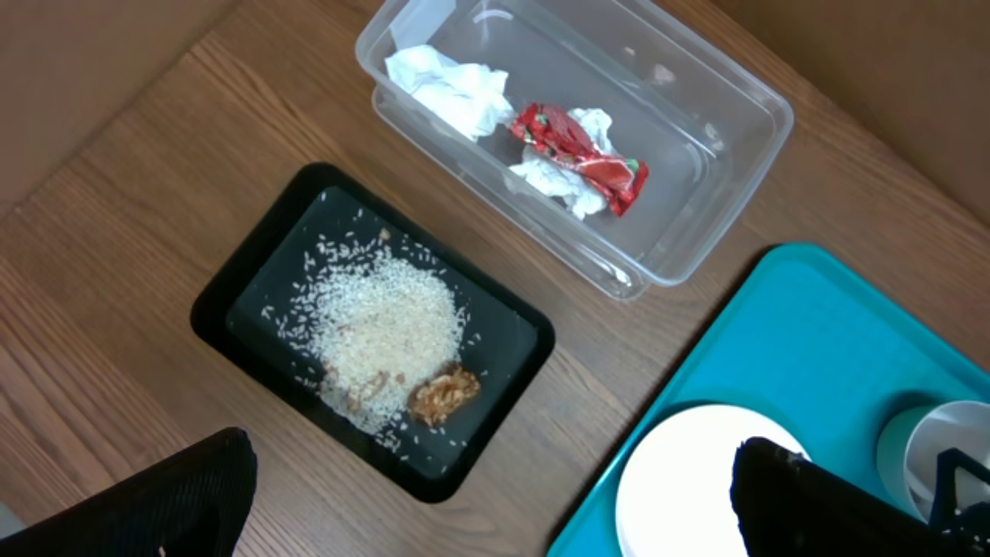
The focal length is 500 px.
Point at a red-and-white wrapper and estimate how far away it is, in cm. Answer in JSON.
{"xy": [580, 155], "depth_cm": 43.4}
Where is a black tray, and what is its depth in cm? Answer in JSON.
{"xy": [209, 310], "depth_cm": 44.1}
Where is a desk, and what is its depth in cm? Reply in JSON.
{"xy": [139, 184], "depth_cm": 46.7}
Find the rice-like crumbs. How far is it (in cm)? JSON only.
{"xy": [387, 316], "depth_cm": 46.0}
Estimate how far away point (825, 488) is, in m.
0.072
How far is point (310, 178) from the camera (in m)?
0.458
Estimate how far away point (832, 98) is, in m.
0.511
